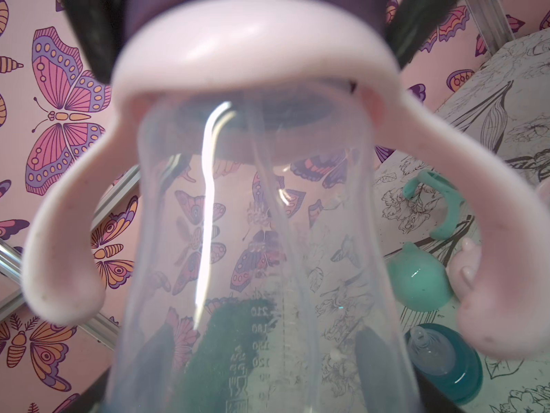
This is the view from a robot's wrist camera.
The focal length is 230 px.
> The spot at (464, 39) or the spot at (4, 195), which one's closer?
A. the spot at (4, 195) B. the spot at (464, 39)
A. the spot at (4, 195)
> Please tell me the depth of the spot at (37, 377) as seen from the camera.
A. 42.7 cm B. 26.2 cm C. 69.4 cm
A. 42.7 cm
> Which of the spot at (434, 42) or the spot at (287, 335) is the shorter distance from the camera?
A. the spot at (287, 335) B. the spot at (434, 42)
A. the spot at (287, 335)
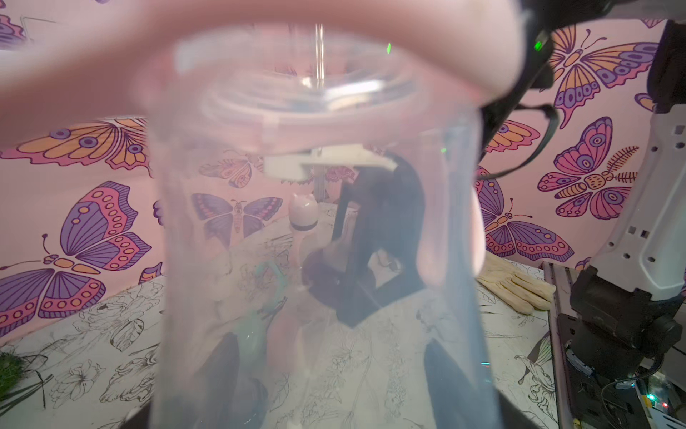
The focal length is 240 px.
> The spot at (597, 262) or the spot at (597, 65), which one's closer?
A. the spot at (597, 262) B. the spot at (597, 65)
A. the spot at (597, 262)
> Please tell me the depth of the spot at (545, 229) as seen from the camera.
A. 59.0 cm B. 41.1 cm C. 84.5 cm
A. 59.0 cm
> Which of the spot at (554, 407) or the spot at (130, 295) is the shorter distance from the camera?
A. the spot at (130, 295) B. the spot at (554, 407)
B. the spot at (554, 407)
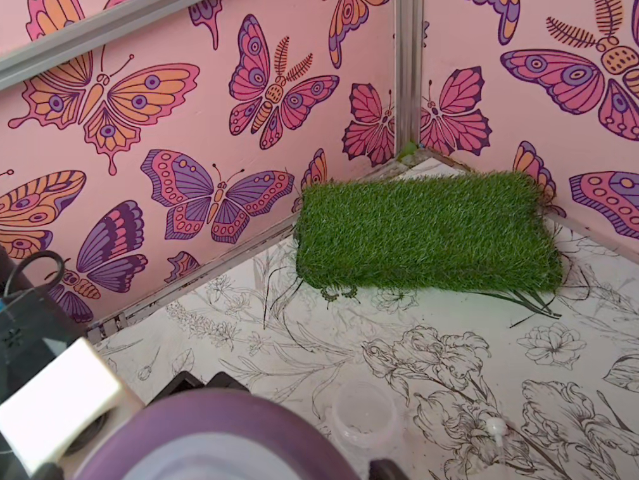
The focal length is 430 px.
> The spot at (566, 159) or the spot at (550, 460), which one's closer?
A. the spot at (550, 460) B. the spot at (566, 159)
A. the spot at (550, 460)
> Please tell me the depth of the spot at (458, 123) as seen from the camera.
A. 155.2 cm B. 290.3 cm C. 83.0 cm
C. 83.0 cm
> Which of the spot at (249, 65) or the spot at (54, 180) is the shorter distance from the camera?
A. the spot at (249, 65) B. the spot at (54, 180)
B. the spot at (54, 180)
